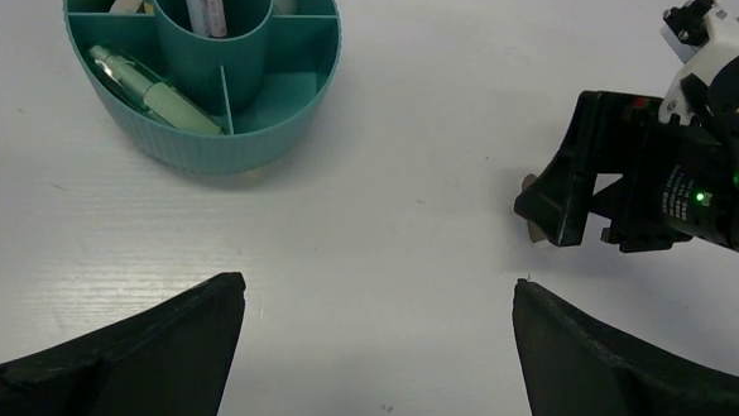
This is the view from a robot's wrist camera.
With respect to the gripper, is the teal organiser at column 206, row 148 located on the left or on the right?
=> Left.
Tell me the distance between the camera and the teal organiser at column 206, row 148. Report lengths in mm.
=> 293 millimetres.
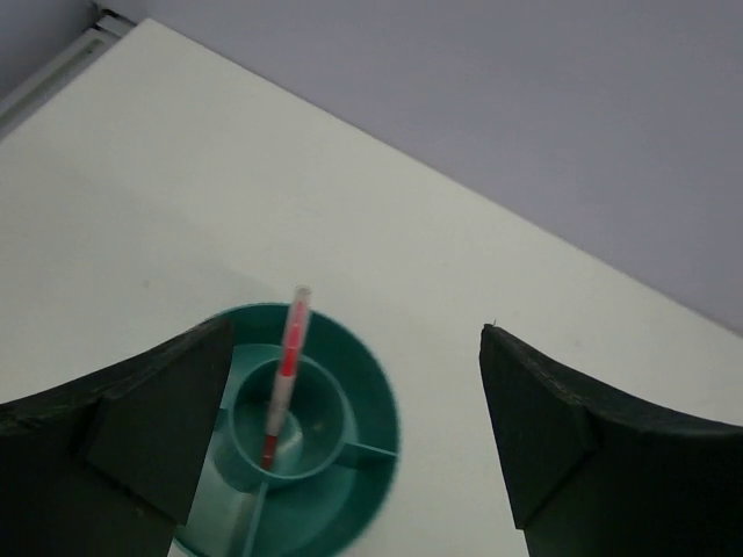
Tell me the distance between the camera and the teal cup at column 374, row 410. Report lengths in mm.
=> 299 millimetres.
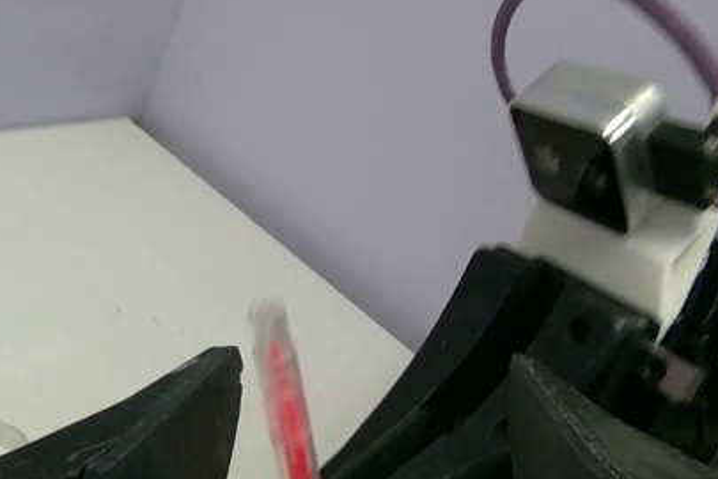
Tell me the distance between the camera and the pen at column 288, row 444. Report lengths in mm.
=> 159 millimetres.
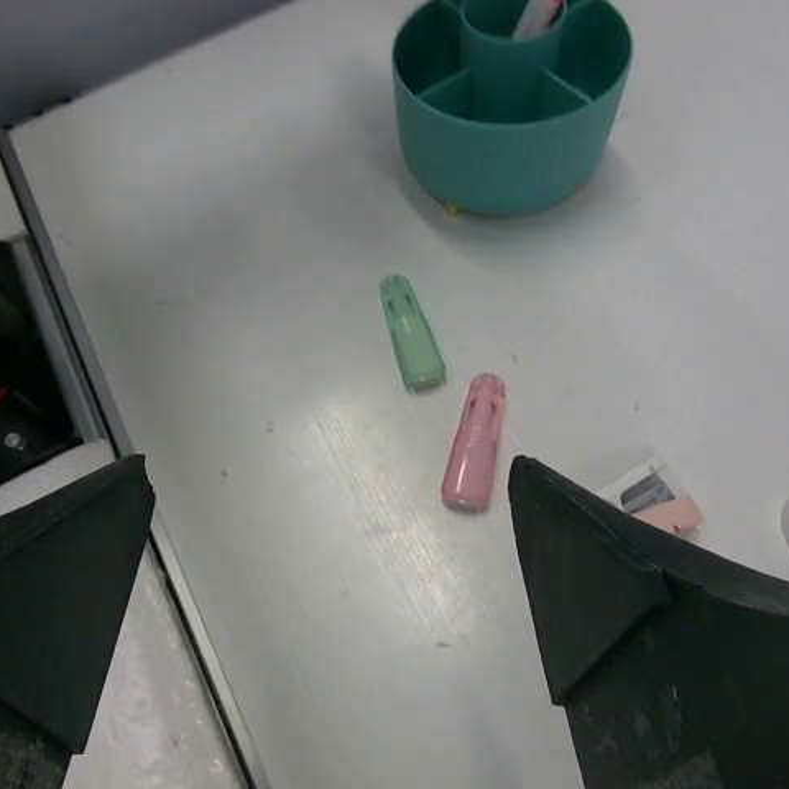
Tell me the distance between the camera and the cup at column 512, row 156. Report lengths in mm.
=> 389 millimetres.
